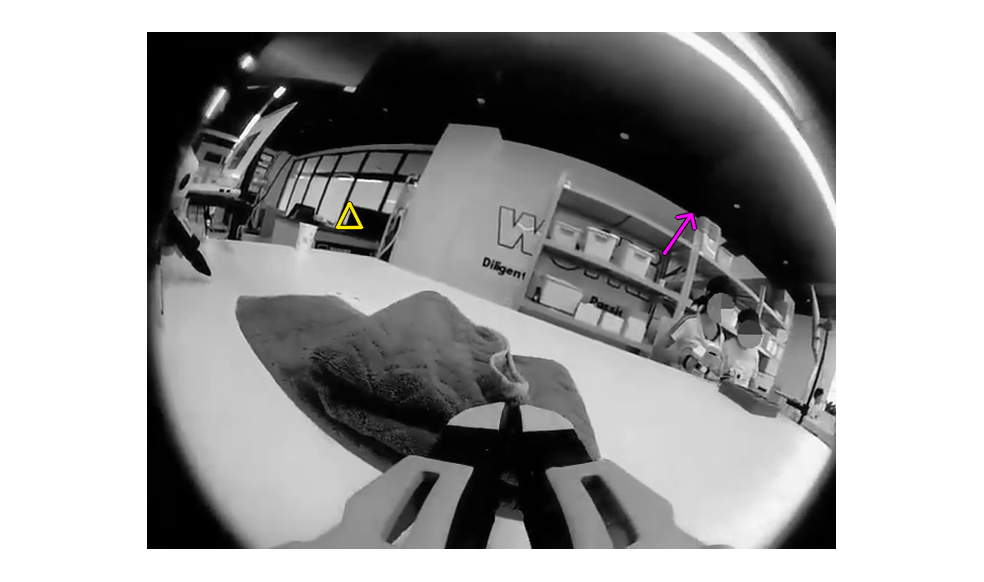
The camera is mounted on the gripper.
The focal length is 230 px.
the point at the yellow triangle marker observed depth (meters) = 3.19
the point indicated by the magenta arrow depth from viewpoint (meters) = 2.19
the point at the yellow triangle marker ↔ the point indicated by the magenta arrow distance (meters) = 5.45
